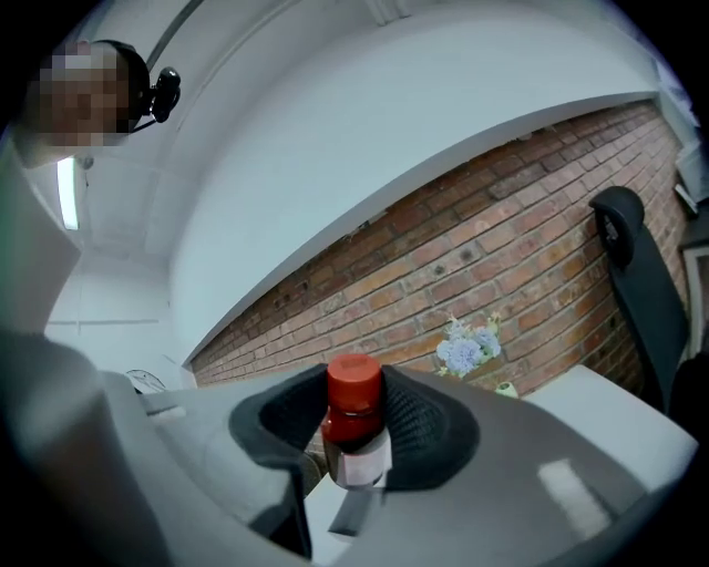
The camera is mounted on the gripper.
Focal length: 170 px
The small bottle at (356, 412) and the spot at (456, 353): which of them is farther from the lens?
the spot at (456, 353)
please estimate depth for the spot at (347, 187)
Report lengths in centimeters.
about 41.2 cm
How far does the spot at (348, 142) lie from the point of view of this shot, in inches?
about 16.4 in
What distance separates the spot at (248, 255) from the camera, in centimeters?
about 59.9 cm
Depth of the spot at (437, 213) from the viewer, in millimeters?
about 445 mm
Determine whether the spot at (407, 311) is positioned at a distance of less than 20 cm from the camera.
no
